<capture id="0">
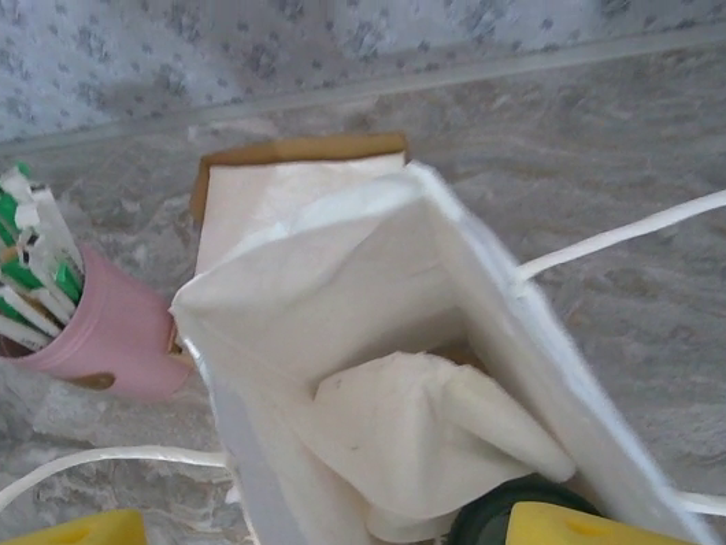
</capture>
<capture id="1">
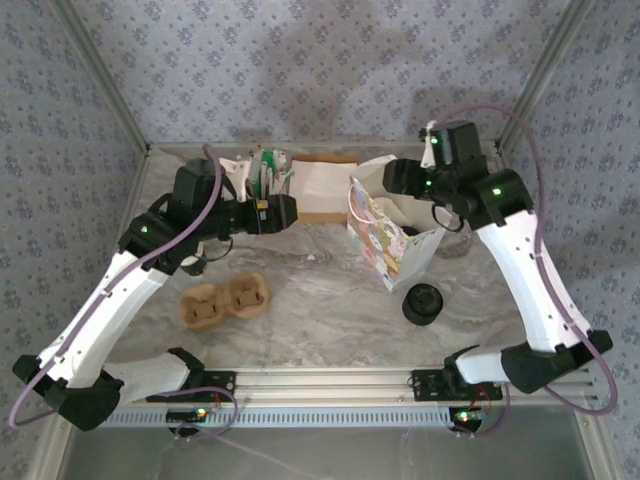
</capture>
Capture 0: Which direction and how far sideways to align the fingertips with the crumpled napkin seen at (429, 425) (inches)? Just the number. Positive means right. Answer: +2.2
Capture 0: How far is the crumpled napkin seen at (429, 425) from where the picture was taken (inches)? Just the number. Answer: 11.1
